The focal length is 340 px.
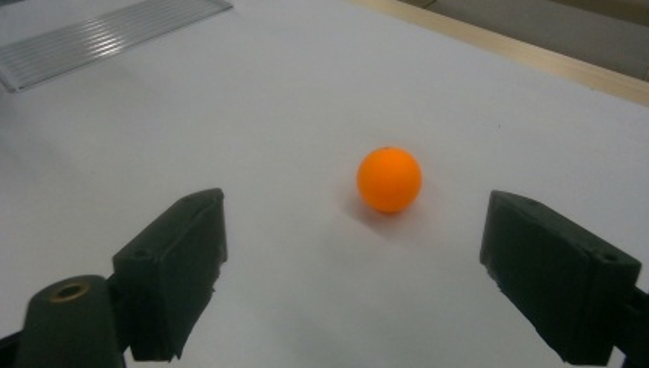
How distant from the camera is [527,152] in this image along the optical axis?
26.4 cm

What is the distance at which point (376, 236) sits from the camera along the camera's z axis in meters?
0.211

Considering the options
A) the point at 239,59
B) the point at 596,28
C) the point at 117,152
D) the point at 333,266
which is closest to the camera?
the point at 333,266

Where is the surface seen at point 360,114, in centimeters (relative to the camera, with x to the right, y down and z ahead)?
(3.1, -6.0, 29.0)

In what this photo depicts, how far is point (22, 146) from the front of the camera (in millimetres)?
254

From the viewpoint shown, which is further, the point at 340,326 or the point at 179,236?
the point at 340,326

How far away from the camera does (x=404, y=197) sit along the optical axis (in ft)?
0.661

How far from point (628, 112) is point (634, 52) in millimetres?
1793

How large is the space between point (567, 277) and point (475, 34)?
1.438ft

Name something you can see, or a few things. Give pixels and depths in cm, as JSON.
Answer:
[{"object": "ball", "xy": [390, 179], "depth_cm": 19.9}]

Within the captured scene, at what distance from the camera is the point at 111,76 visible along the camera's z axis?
31.7cm

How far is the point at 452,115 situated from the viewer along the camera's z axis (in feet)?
0.959

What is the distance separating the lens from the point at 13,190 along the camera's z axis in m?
0.227

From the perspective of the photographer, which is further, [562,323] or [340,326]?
[340,326]

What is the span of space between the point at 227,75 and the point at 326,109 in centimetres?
10.8

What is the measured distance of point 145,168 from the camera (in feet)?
0.797

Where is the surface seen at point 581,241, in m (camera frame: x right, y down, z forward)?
(0.052, 0.012, 0.068)

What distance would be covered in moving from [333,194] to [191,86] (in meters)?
0.180
